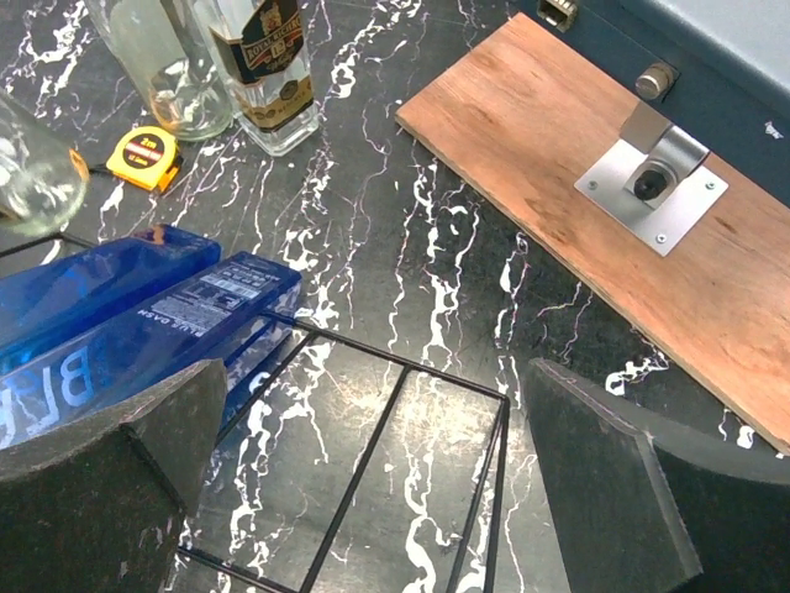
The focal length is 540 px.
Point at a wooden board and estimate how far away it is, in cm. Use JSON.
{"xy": [759, 305], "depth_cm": 44.2}
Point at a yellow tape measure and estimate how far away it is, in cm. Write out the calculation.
Position in the image: (146, 161)
Opposite edges: (119, 142), (177, 171)
Apparent size = sqrt((177 - 119)^2 + (171 - 142)^2) = 65 px
Real size: about 6.1 cm
Distance from the camera = focal length * real size / apparent size = 540 * 6.1 / 65 = 50.7 cm
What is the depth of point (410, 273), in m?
0.47
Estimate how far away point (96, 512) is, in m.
0.08
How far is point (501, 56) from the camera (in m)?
0.53
